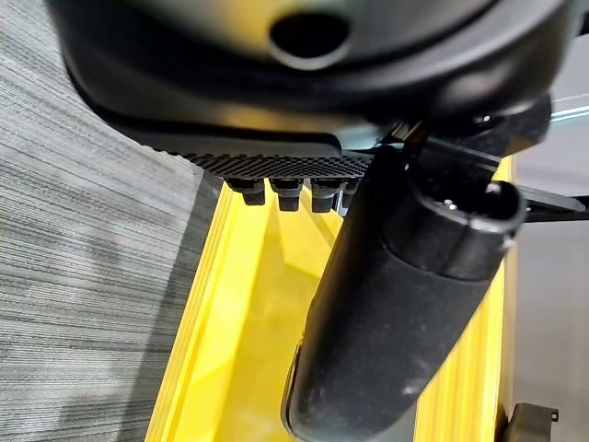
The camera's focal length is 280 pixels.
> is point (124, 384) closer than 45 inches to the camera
yes
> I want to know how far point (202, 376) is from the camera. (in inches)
16.8
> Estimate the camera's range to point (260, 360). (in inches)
20.3
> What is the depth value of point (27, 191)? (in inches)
16.7
